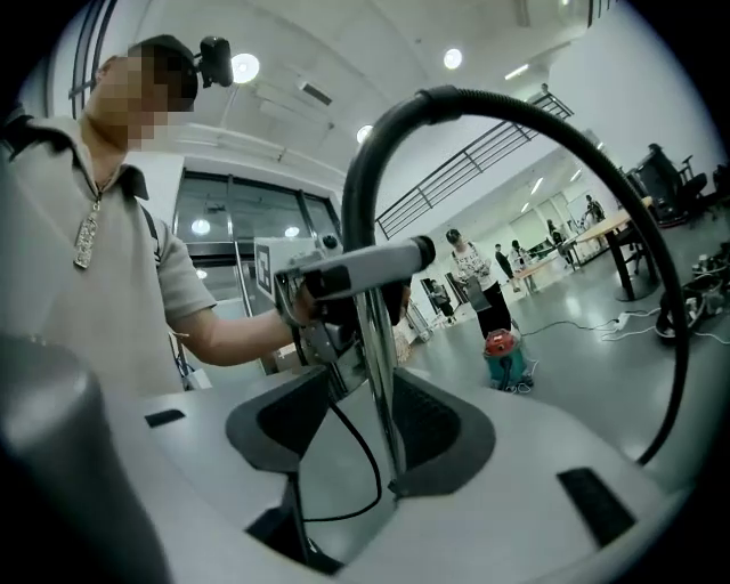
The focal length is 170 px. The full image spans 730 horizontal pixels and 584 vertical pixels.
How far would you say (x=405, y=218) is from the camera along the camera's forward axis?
4609 mm

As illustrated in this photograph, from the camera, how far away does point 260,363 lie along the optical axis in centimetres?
191.3

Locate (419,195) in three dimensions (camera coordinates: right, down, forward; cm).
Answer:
(158.9, -241.8, 423.5)

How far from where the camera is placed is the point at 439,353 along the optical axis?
2683 millimetres

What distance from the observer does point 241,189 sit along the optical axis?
2.853 metres

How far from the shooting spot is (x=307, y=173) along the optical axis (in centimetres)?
391.0

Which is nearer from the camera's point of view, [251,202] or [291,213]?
[251,202]

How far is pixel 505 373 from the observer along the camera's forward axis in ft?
3.119

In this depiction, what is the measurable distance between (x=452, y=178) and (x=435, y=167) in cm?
58.8

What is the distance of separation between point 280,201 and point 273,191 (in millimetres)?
346

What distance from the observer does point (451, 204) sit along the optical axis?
3681mm

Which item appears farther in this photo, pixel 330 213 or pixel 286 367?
pixel 330 213

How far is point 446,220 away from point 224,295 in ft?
15.359

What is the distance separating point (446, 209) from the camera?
3.772 meters

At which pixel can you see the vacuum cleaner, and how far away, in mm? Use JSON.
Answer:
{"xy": [504, 356], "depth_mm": 1018}

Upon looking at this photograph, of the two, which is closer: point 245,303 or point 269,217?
point 245,303

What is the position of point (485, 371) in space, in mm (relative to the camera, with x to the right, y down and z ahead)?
(1298, 899, 1454)

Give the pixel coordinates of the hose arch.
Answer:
(514, 107)

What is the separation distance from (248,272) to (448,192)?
4670 millimetres
